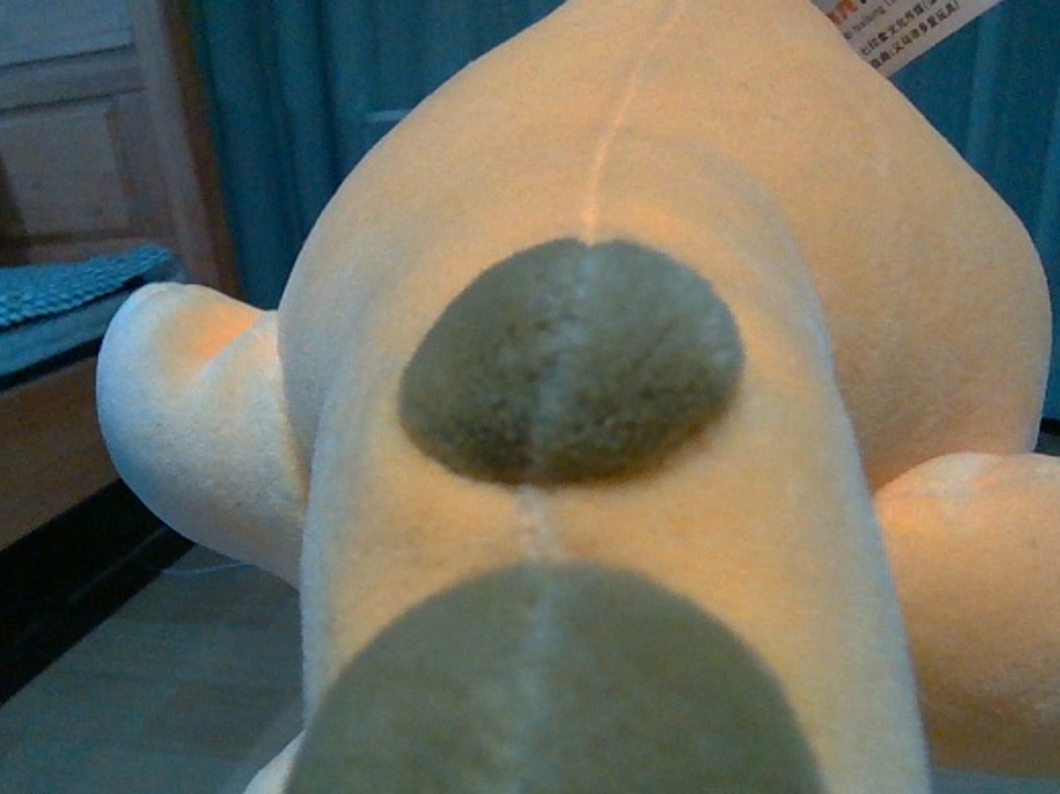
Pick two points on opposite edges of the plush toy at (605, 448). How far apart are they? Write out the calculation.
Physical size ≈ 13.4 cm
Opposite edges: (111, 448), (1030, 448)
Apparent size = 1030 − 111 = 919 px
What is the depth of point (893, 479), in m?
0.10
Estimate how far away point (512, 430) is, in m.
0.07
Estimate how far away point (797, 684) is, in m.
0.06
